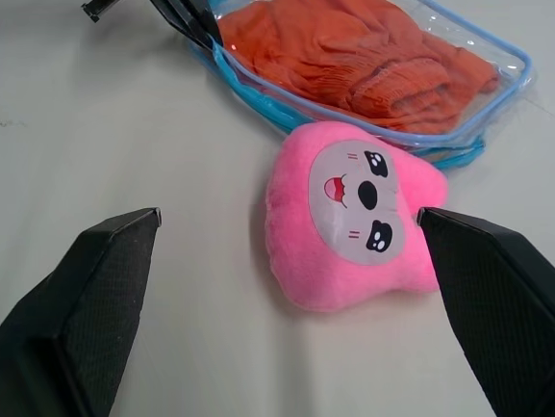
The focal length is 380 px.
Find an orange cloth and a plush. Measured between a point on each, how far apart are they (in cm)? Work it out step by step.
Orange cloth: pixel (332, 43), depth ≈ 31.3 cm
Plush: pixel (346, 193), depth ≈ 18.1 cm
Difference across the image ≈ 12.3 cm
Depth difference = 31.3 − 18.1 = 13.2 cm
Total distance = √(difference across the image² + depth difference²) = √(12.3² + 13.2²) = 18.0 cm
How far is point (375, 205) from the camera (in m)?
0.182
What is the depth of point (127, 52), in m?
0.328
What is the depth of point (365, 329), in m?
0.191
